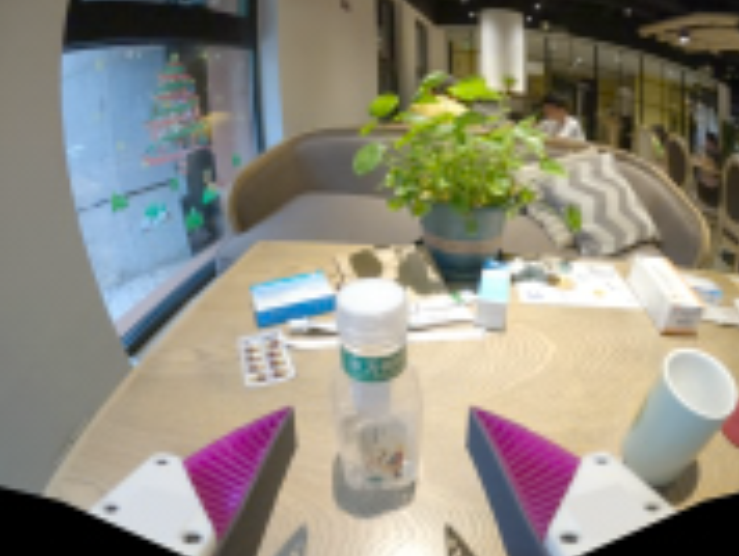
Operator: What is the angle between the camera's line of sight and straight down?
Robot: Roughly 61 deg
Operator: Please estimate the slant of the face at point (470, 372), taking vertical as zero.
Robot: Roughly 90 deg
